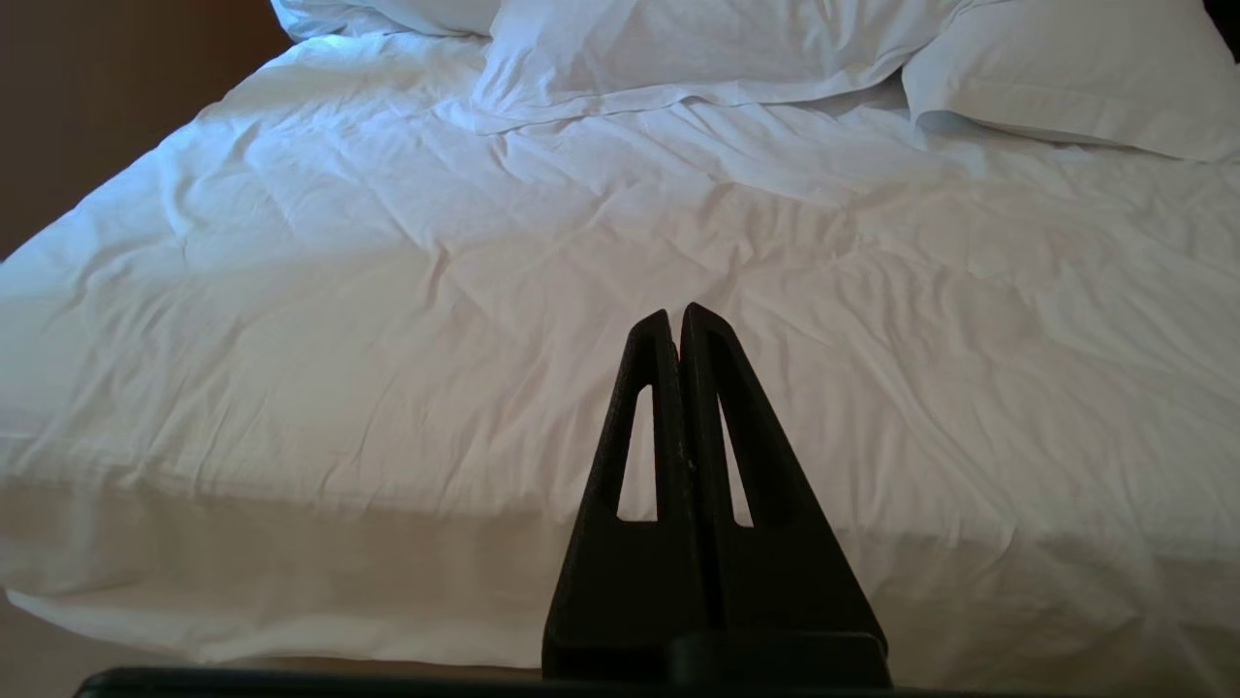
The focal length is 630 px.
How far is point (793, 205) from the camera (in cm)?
73.0
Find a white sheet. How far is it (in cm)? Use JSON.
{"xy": [321, 313], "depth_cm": 60.4}
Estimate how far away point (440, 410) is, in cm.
52.2
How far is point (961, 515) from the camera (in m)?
0.46
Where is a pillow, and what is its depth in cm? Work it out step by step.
Location: (601, 56)
Edge pixels: (486, 65), (899, 65)
Span in pixels = 899 - 486 = 413 px
True span: about 60.6 cm
Distance from the camera = focal length * true span / span in pixels = 630 * 60.6 / 413 = 92.4 cm
